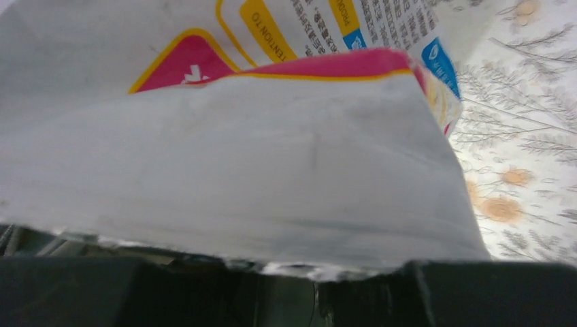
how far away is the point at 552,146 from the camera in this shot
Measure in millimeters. 226 millimeters
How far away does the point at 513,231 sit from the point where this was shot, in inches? 10.9 inches
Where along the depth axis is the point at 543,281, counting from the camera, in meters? 0.032 meters
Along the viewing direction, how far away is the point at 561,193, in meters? 0.239 meters
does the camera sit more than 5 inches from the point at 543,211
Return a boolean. true
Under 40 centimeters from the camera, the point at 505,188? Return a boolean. true
